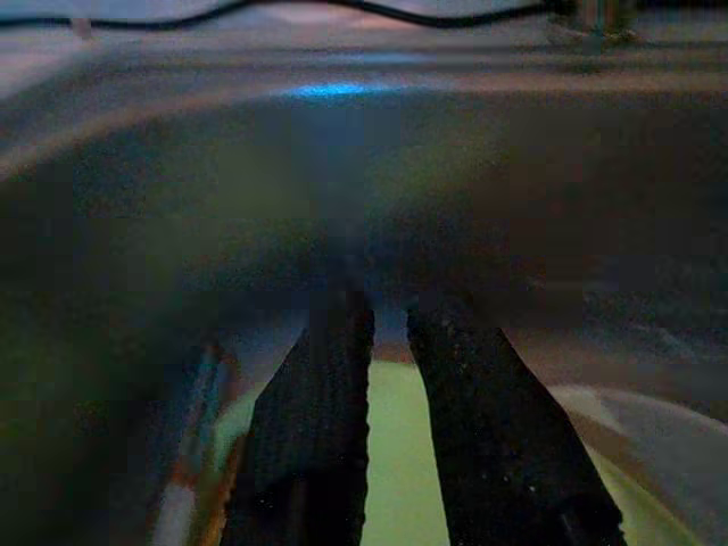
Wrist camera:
If you measured from the camera, would the surface at 320,341 or the surface at 224,363 be closer?
the surface at 320,341
Check whether the distance from the camera to the surface at 197,92 exceeds 10 cm. Answer yes or no.
yes
Let me know the depth of the surface at 466,367.
6.9 cm
How far does the surface at 596,337 lie from the point of view of this shot?
27.7 cm
Checking: how far is the surface at 447,133 from my camera right now?
21.9 cm
From the camera, how far is the surface at 36,127?
17.8 cm
How far off is the surface at 596,337 from the surface at 224,363?
22.3 cm
